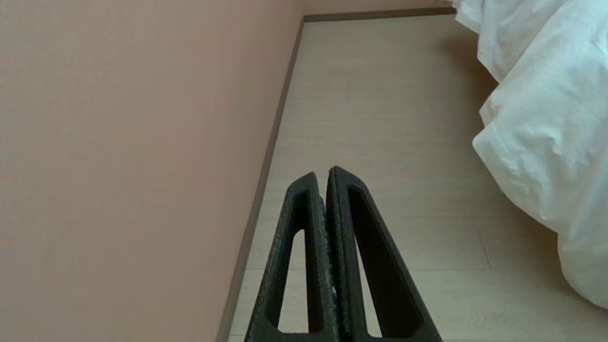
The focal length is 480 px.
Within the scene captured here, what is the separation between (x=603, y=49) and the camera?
0.773 m

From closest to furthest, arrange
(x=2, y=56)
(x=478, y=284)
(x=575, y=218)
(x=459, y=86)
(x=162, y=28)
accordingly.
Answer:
(x=2, y=56) < (x=162, y=28) < (x=575, y=218) < (x=478, y=284) < (x=459, y=86)

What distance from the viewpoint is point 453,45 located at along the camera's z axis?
2429 mm

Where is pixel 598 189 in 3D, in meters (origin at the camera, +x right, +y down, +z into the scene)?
(0.476, 0.032, 0.801)

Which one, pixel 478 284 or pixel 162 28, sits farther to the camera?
pixel 478 284

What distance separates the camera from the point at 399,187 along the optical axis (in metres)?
1.381

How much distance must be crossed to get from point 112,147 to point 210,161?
385 millimetres

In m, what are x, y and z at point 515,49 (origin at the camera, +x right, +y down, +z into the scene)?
(0.446, -0.253, 1.061)

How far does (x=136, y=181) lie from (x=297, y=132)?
46.08 inches

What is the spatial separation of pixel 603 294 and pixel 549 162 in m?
0.279

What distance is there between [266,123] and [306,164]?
0.604ft

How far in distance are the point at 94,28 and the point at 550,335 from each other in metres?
0.920

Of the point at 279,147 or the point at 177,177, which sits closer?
the point at 177,177

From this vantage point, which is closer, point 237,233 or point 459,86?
point 237,233

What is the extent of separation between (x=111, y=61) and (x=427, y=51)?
2060mm

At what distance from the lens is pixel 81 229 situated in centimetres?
45.2

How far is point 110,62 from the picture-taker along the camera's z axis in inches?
20.69

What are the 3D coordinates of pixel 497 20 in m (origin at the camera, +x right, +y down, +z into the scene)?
(0.465, -0.361, 1.216)

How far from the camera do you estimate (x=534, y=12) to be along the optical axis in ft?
3.318

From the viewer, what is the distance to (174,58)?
731 mm

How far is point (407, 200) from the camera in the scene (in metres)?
1.320

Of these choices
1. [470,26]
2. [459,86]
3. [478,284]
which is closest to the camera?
[478,284]

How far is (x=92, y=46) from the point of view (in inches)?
19.19
